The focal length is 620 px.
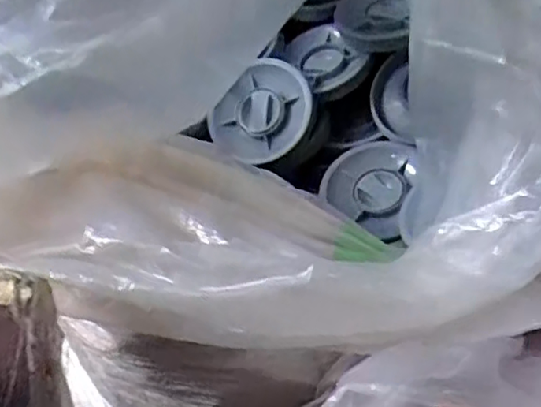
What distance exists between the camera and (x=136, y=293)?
48.0cm

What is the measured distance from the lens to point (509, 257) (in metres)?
0.52

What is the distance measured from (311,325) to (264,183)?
0.18 meters

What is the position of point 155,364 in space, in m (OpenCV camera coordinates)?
(-0.119, 0.165, 0.640)

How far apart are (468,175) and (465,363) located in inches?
9.32

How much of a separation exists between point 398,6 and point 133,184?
429 millimetres

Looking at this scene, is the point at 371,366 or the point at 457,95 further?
the point at 457,95

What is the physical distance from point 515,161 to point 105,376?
507 mm

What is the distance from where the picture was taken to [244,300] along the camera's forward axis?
1.544 feet

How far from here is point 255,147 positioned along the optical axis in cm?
80.2

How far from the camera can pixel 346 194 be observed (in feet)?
2.48

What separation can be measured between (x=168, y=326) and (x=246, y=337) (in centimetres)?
6.6

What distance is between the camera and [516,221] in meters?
0.54

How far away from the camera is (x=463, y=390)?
47.7 centimetres

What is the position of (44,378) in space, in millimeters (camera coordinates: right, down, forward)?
(-157, 121, 431)

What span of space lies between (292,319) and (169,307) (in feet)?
0.32

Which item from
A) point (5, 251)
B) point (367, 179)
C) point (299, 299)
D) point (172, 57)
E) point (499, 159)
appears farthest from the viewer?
point (172, 57)

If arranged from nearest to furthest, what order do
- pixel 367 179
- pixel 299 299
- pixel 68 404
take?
pixel 299 299, pixel 367 179, pixel 68 404

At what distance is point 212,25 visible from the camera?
788 millimetres

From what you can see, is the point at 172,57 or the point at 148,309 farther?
the point at 172,57

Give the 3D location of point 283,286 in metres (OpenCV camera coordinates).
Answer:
(0.010, 0.061, 0.459)

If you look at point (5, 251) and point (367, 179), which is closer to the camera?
point (5, 251)

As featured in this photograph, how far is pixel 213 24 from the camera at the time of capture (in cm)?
78.7
